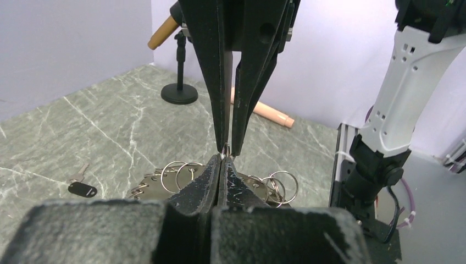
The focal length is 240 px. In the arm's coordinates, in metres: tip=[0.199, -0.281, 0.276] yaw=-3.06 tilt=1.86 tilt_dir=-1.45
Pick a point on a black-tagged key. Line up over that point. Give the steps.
Black-tagged key: at (79, 189)
Spot straight below the gripper: below the picture
Gap right in the picture ≈ -0.230 m
Gap up in the picture ≈ 0.168 m
Picture right, in the arm's axes = (cos(yaw), sin(yaw)) = (cos(-3.06), sin(-3.06)) = (-0.997, -0.082)
Picture up, in the arm's axes = (-sin(yaw), cos(yaw)) = (0.082, -0.997)
Move = gap right · picture right + gap up · picture up = -0.230 · (-0.997, -0.082) + 0.168 · (0.082, -0.997) = (0.243, -0.149) m
Goal = tip + move = (0.199, -0.281) + (0.243, -0.149) = (0.442, -0.430) m
Length of the move = √(0.243² + (-0.149)²) = 0.285 m
Lined up to begin with (within 0.02 m)? 0.285 ≥ 0.02, so no
